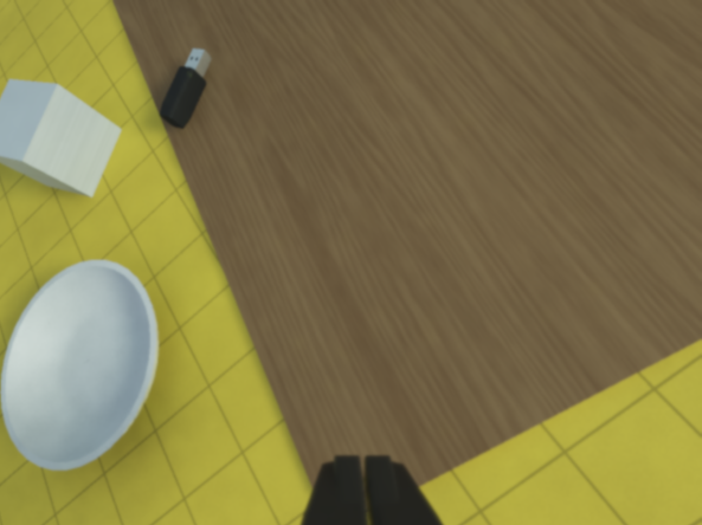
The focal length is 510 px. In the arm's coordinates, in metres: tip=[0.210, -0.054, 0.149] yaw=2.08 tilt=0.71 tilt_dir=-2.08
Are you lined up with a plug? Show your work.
Plug: at (186, 90)
Spot straight below the gripper: (422, 459)
Gap right in the picture ~ -0.105 m
Gap up in the picture ~ 0.170 m
Picture right, in the arm's axes = (cos(yaw), sin(yaw)) = (cos(2.08), sin(2.08)) = (-0.487, 0.873)
Picture up, in the arm's axes = (-sin(yaw), cos(yaw)) = (-0.873, -0.487)
Move = gap right * picture right + gap up * picture up = -0.105 * (-0.487, 0.873) + 0.170 * (-0.873, -0.487) = (-0.097, -0.174) m
Goal = tip + move = (0.210, -0.054) + (-0.097, -0.174) = (0.113, -0.228) m
Distance to move = sqrt((-0.097)**2 + (-0.174)**2) = 0.199 m
Lined up (within 0.02 m)? 0.199 >= 0.02, so no
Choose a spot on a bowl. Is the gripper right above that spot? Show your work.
Bowl: at (79, 364)
Spot straight below the gripper: (422, 459)
Gap right in the picture ~ -0.161 m
Gap up in the picture ~ 0.040 m
Picture right, in the arm's axes = (cos(yaw), sin(yaw)) = (cos(2.08), sin(2.08)) = (-0.487, 0.873)
Picture up, in the arm's axes = (-sin(yaw), cos(yaw)) = (-0.873, -0.487)
Move = gap right * picture right + gap up * picture up = -0.161 * (-0.487, 0.873) + 0.040 * (-0.873, -0.487) = (0.043, -0.160) m
Goal = tip + move = (0.210, -0.054) + (0.043, -0.160) = (0.253, -0.214) m
Distance to move = sqrt(0.043**2 + (-0.160)**2) = 0.166 m
Lined up (within 0.02 m)? 0.166 >= 0.02, so no
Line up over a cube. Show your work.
Cube: at (50, 136)
Spot straight below the gripper: (422, 459)
Gap right in the picture ~ -0.167 m
Gap up in the picture ~ 0.147 m
Picture right, in the arm's axes = (cos(yaw), sin(yaw)) = (cos(2.08), sin(2.08)) = (-0.487, 0.873)
Picture up, in the arm's axes = (-sin(yaw), cos(yaw)) = (-0.873, -0.487)
Move = gap right * picture right + gap up * picture up = -0.167 * (-0.487, 0.873) + 0.147 * (-0.873, -0.487) = (-0.047, -0.217) m
Goal = tip + move = (0.210, -0.054) + (-0.047, -0.217) = (0.163, -0.271) m
Distance to move = sqrt((-0.047)**2 + (-0.217)**2) = 0.222 m
Lined up to begin with (within 0.02 m)? 0.222 >= 0.02, so no
